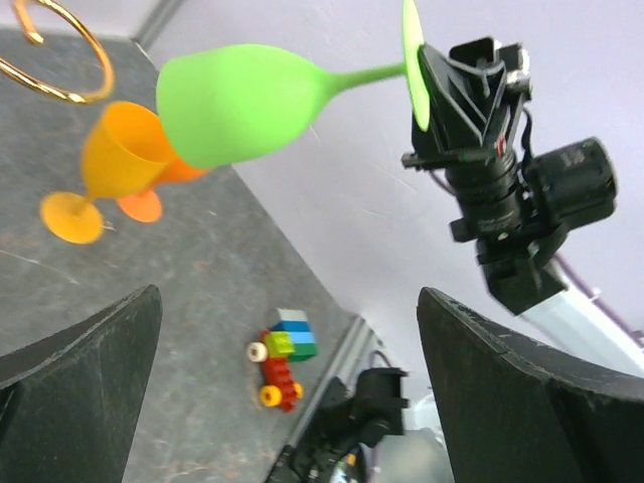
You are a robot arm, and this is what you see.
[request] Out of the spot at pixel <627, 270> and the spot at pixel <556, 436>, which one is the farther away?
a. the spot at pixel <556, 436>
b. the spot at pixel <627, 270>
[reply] b
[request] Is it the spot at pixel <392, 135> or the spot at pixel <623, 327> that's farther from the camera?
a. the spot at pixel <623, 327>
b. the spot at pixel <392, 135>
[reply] b
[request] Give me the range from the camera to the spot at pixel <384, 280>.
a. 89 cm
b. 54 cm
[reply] a
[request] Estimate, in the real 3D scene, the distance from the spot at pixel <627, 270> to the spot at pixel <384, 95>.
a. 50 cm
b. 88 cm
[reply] a
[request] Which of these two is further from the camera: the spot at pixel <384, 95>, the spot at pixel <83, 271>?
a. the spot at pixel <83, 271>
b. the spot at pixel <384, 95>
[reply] b
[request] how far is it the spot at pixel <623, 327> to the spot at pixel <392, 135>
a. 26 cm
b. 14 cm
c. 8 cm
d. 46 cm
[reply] d
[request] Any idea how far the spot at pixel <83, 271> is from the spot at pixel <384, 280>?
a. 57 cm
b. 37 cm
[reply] a
